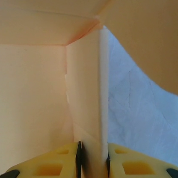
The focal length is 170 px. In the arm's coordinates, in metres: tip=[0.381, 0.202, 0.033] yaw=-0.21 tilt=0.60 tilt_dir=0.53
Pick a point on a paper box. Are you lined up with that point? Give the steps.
Paper box: at (18, 105)
Where the gripper would land, going straight down: (78, 140)
Gap right in the picture ≈ -0.035 m
Gap up in the picture ≈ 0.025 m
Picture right, in the arm's axes = (cos(yaw), sin(yaw)) = (cos(-0.21), sin(-0.21)) = (0.978, -0.208)
Picture up, in the arm's axes = (-sin(yaw), cos(yaw)) = (0.208, 0.978)
Move = gap right · picture right + gap up · picture up = -0.035 · (0.978, -0.208) + 0.025 · (0.208, 0.978) = (-0.029, 0.032) m
Goal = tip + move = (0.381, 0.202) + (-0.029, 0.032) = (0.352, 0.234) m
Distance to move = √((-0.029)² + 0.032²) = 0.043 m
Lined up (within 0.02 m)? 0.043 ≥ 0.02, so no
